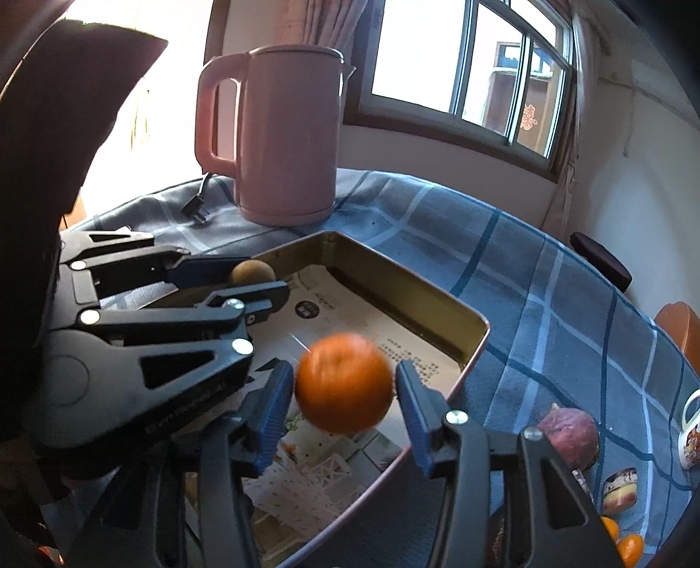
Q: is the pink jug closer to the camera than the large round orange at (344, 383) or farther? one word please
A: farther
Q: Tell me whether the large round orange at (344, 383) needs to go down or up in the image to reach the pink jug.
A: up
Q: Does the large round orange at (344, 383) measure wider than 0.06 m? Write 1 for yes and 0 for no.
A: 0
